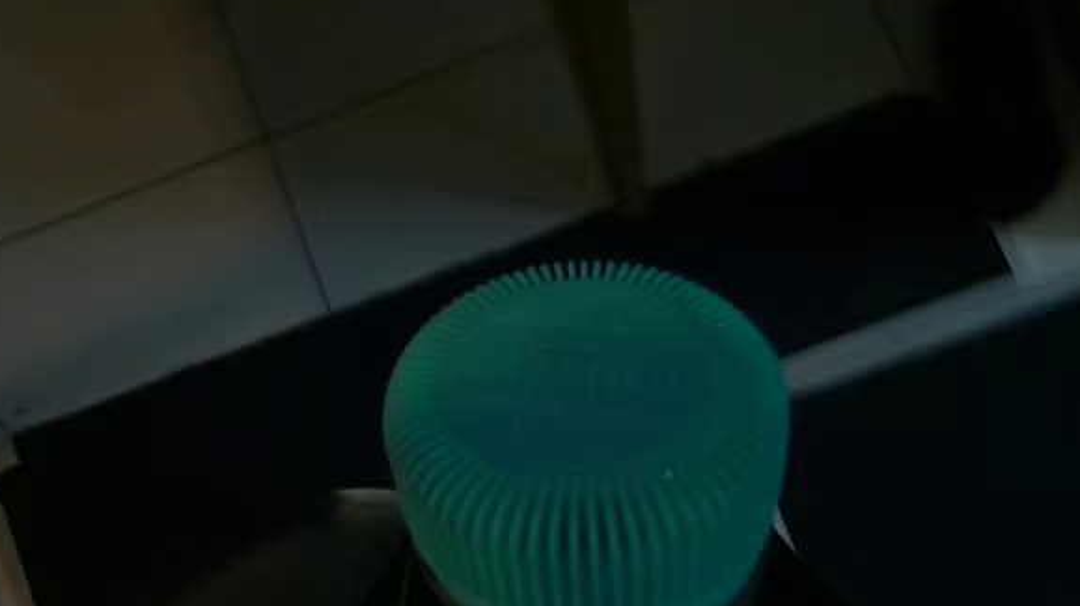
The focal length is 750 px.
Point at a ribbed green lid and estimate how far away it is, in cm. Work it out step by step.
Location: (586, 416)
Edges: (392, 460), (784, 460)
Size in the image = 784 − 392 = 392 px
Real size ≈ 3.7 cm
Distance from the camera = focal length × real size / size in the image = 750 × 3.7 / 392 = 7.1 cm
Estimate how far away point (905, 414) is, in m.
0.59
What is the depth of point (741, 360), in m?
0.07
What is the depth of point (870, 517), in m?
0.59
